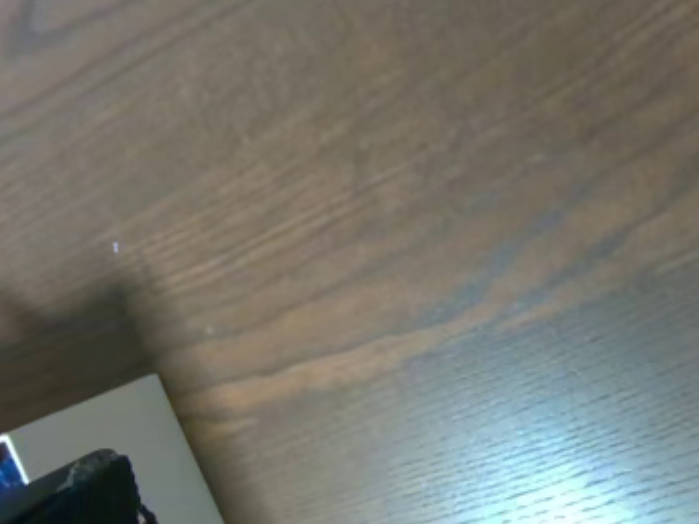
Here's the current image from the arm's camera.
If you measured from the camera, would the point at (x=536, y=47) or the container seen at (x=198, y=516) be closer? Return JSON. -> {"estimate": "point at (x=536, y=47)"}
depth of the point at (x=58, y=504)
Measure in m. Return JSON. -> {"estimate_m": 0.086}
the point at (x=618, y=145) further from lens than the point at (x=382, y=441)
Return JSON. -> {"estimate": false}
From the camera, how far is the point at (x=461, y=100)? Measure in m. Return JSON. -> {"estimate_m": 0.293}
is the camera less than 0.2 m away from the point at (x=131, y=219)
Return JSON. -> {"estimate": false}
